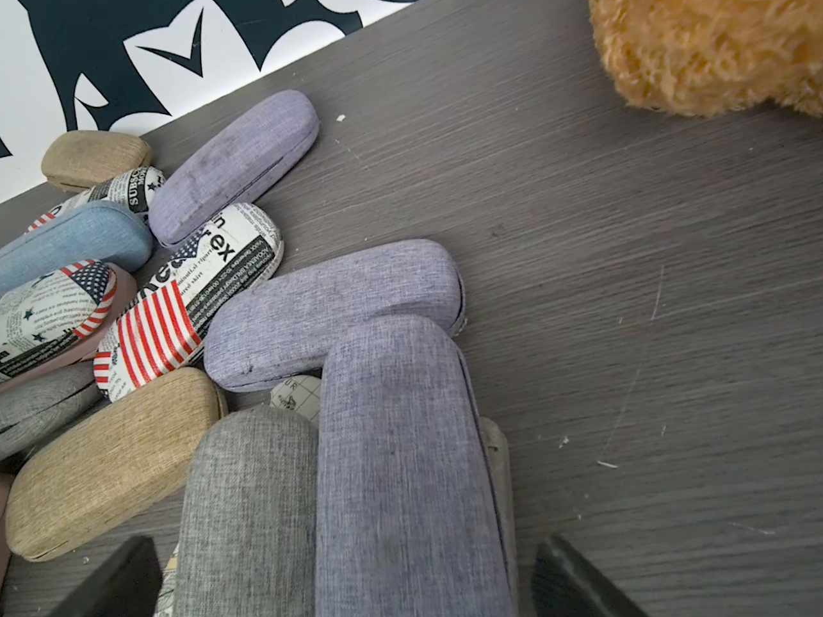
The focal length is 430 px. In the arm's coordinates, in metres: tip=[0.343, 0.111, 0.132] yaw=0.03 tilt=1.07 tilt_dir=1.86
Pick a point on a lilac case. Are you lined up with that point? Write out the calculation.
Lilac case: pixel (398, 487)
Going straight down, the gripper lands at: (424, 566)
Gap right in the image ≈ -0.007 m
Gap up in the image ≈ 0.022 m
Image right, in the arm's axes = (cos(yaw), sin(yaw)) = (cos(0.03), sin(0.03)) = (1.000, 0.030)
Image up, in the arm's axes = (-sin(yaw), cos(yaw)) = (-0.030, 1.000)
Move = gap right × image right + gap up × image up = -0.007 × (1.000, 0.030) + 0.022 × (-0.030, 1.000) = (-0.008, 0.022) m
Target = tip + move = (0.343, 0.111) + (-0.008, 0.022) = (0.335, 0.133) m
Distance to move = √((-0.008)² + 0.022²) = 0.023 m
Lined up (within 0.02 m)? 0.023 ≥ 0.02, so no
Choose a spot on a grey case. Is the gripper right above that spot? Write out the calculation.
Grey case: pixel (252, 520)
Going straight down, the gripper lands at: (424, 566)
Gap right in the image ≈ -0.064 m
Gap up in the image ≈ 0.015 m
Image right, in the arm's axes = (cos(yaw), sin(yaw)) = (cos(0.03), sin(0.03)) = (1.000, 0.030)
Image up, in the arm's axes = (-sin(yaw), cos(yaw)) = (-0.030, 1.000)
Move = gap right × image right + gap up × image up = -0.064 × (1.000, 0.030) + 0.015 × (-0.030, 1.000) = (-0.064, 0.013) m
Target = tip + move = (0.343, 0.111) + (-0.064, 0.013) = (0.279, 0.124) m
Distance to move = √((-0.064)² + 0.013²) = 0.065 m
Lined up (within 0.02 m)? 0.065 ≥ 0.02, so no
